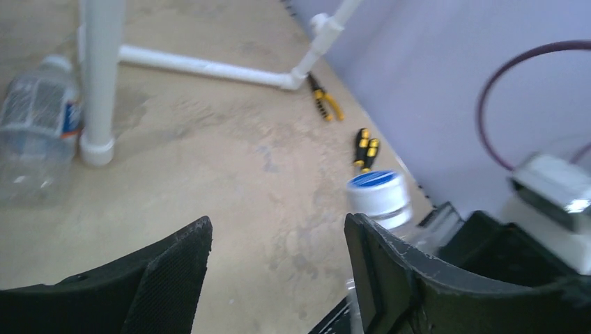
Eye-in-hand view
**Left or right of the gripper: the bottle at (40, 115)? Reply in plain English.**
To line up with the bottle at (40, 115), the gripper must shift left.

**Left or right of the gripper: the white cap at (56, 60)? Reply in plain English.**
To line up with the white cap at (56, 60), the gripper must shift left.

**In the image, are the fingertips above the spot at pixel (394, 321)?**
Yes.

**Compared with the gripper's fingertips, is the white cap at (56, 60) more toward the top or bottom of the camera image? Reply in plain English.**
The white cap at (56, 60) is nearer the top of the camera image than the gripper's fingertips.

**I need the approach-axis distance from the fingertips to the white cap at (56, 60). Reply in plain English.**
Along the gripper's pointing direction, the white cap at (56, 60) lies ahead of the fingertips by 27.4 cm.

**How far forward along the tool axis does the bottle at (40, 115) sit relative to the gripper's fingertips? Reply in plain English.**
Moving straight along its axis, the tool tip reaches the level of the bottle at (40, 115) after 17.6 cm.

